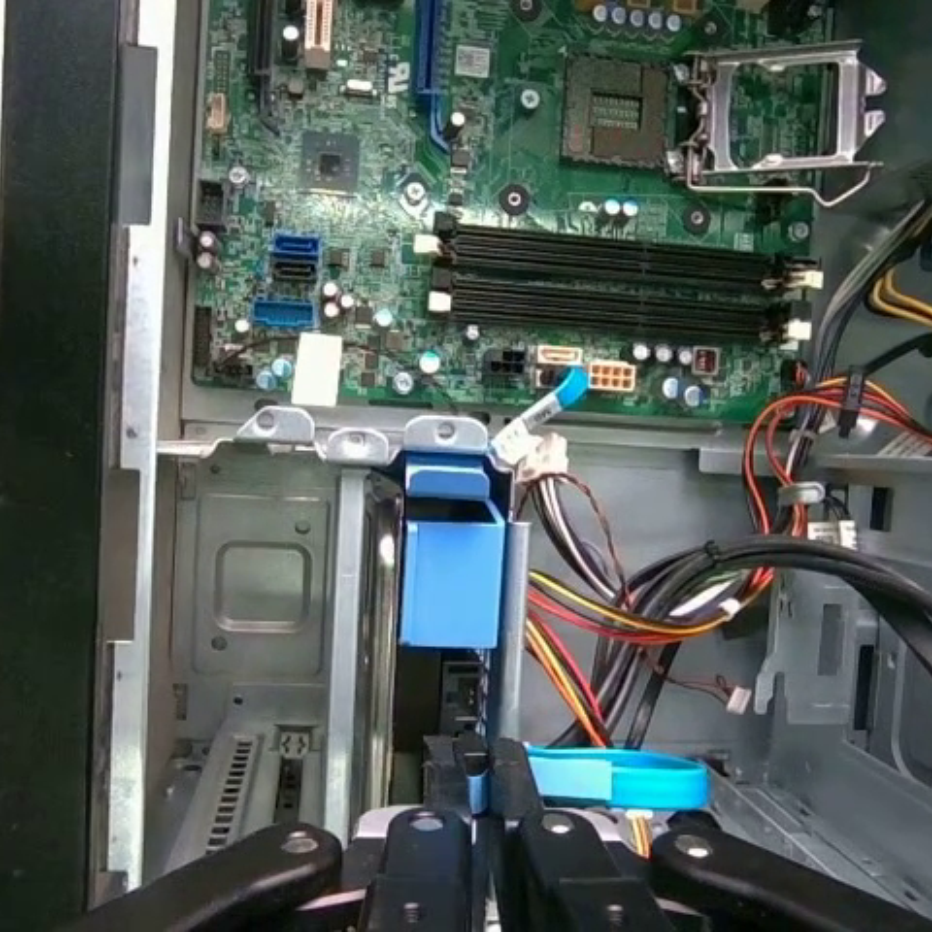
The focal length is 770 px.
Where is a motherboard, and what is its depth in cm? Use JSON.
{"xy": [439, 185], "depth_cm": 29.5}
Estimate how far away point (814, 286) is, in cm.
29.6
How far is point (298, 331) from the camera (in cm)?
28.9
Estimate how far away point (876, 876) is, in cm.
25.3
